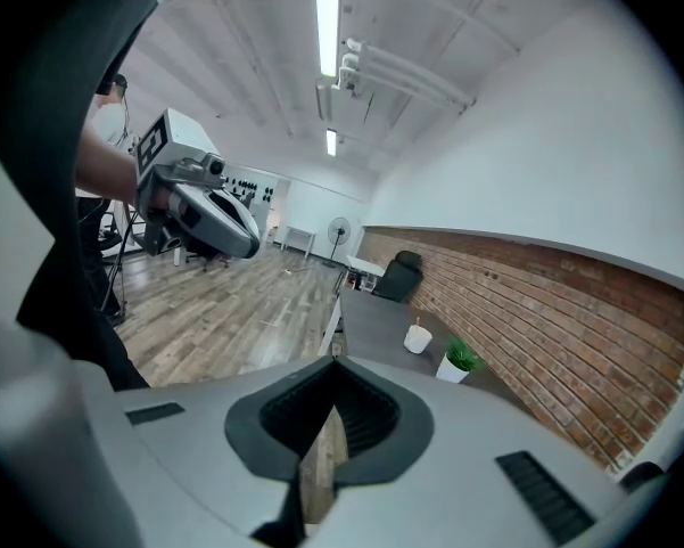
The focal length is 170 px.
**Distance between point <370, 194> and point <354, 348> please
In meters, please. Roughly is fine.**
Approximately 4.8 metres

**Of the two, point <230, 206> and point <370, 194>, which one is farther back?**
Point <370, 194>

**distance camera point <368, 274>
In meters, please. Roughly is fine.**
Approximately 2.1 metres

